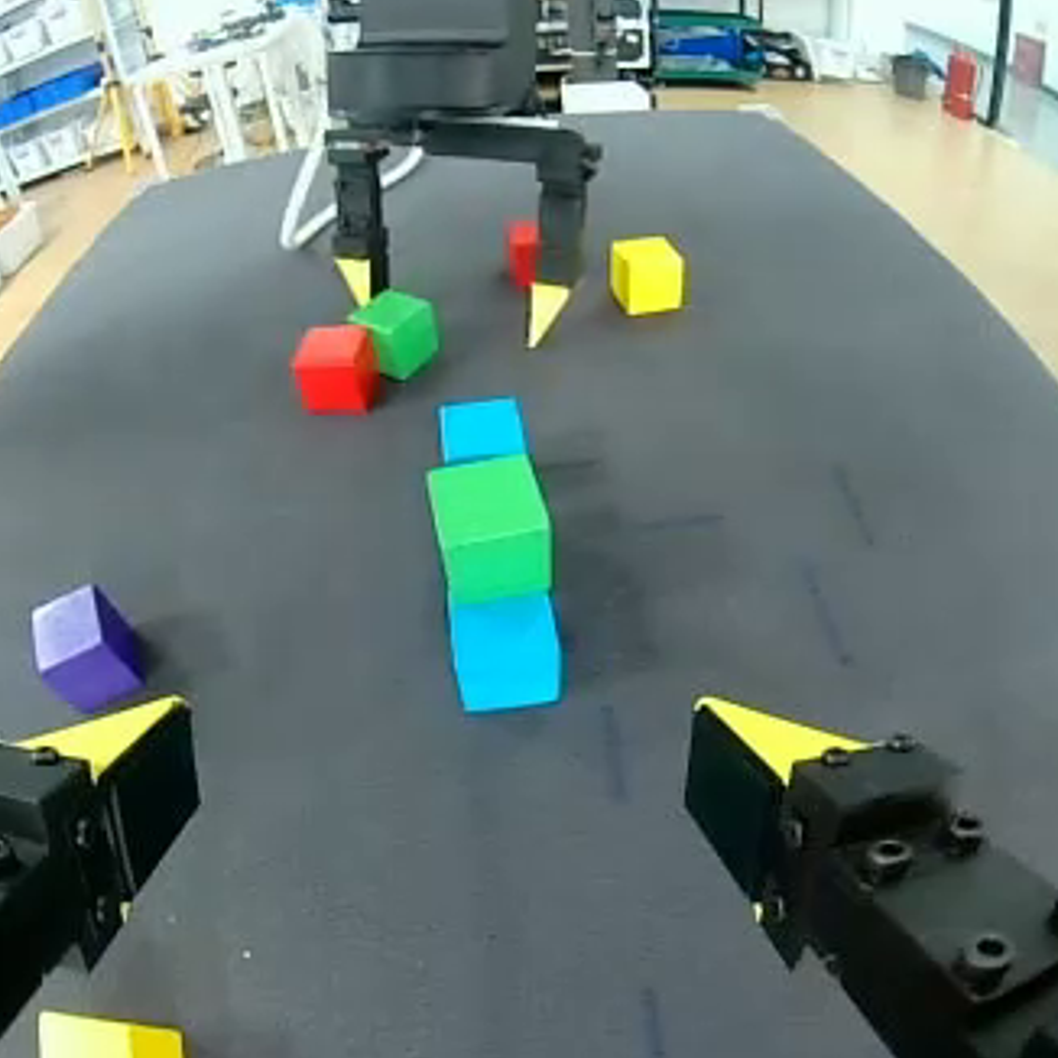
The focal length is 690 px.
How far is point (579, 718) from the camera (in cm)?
20.0
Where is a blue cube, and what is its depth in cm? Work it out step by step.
Position in the image: (504, 640)
Edge pixels: (456, 660), (559, 646)
Span in pixels = sqrt((559 - 456)**2 + (660 - 646)**2) = 104 px
Real span ~ 2.9 cm
Depth = focal length * real span / span in pixels = 690 * 2.9 / 104 = 19.2 cm
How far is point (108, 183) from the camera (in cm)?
323.3
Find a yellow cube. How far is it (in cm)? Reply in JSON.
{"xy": [644, 264], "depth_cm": 33.3}
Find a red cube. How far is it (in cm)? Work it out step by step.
Position in the image: (332, 361)
Edge pixels: (335, 326), (335, 410)
Span in pixels = 410 - 326 = 84 px
Real span ~ 4.0 cm
Depth = focal length * real span / span in pixels = 690 * 4.0 / 84 = 32.9 cm
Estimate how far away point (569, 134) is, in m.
0.270
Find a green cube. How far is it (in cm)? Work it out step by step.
Position in the image: (491, 517)
Edge pixels: (480, 463), (506, 594)
Span in pixels = sqrt((506 - 480)**2 + (594 - 463)**2) = 134 px
Real span ~ 3.8 cm
Depth = focal length * real span / span in pixels = 690 * 3.8 / 134 = 19.6 cm
